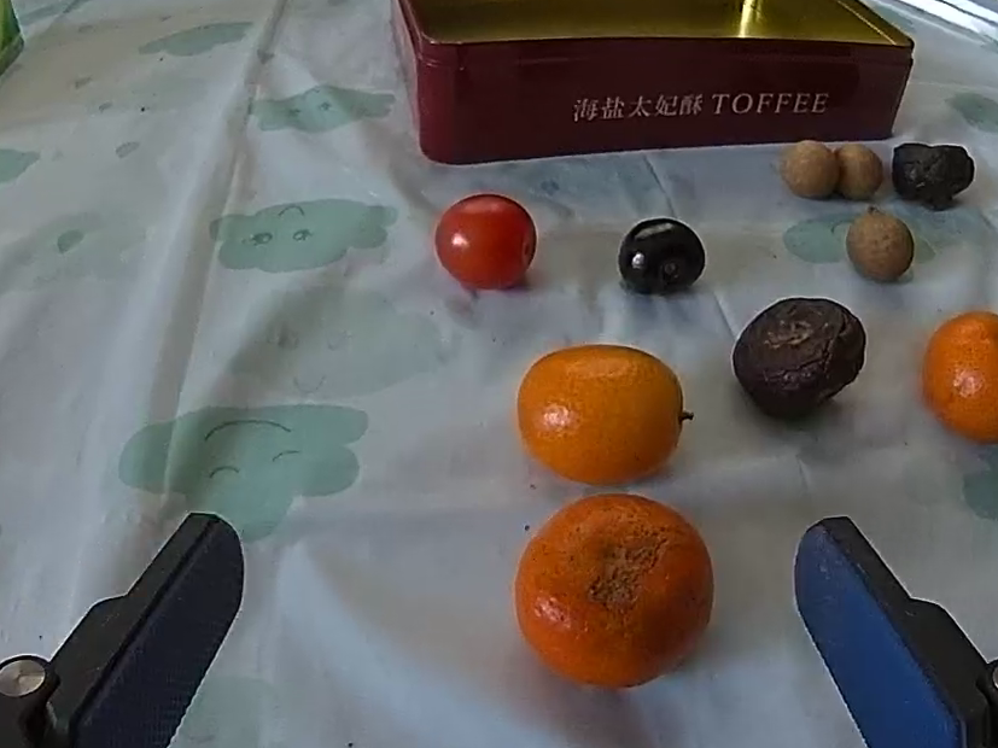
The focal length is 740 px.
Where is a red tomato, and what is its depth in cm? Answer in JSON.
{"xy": [484, 240], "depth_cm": 22.4}
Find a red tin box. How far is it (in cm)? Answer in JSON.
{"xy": [818, 60], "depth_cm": 29.3}
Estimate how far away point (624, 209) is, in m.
0.27
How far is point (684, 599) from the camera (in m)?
0.14
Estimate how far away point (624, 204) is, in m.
0.28
